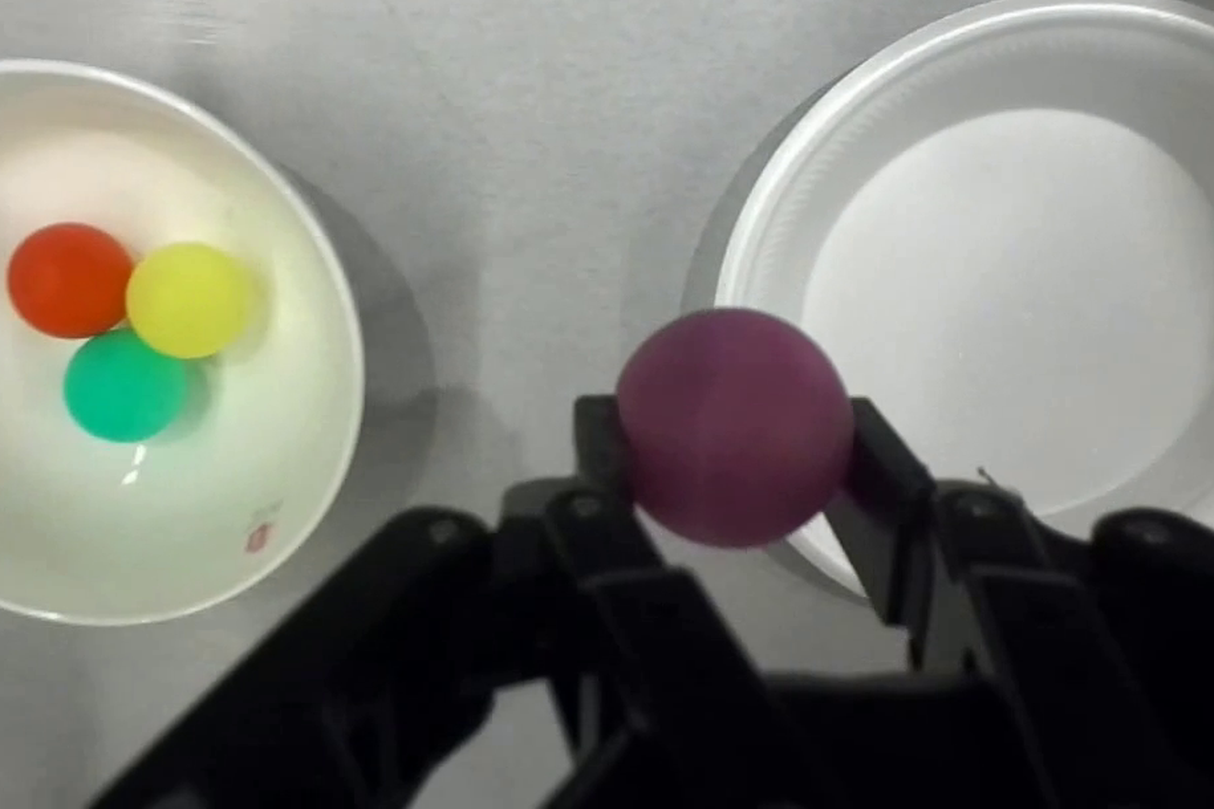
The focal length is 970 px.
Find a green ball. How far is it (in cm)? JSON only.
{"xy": [126, 386], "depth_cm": 32.7}
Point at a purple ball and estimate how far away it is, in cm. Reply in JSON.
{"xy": [734, 427], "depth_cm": 15.1}
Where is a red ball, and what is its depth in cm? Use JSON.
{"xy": [70, 280], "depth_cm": 32.1}
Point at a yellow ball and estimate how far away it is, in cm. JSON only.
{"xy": [191, 300], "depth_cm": 32.2}
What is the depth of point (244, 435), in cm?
35.7
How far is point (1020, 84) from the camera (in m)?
0.328
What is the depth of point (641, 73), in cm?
33.8
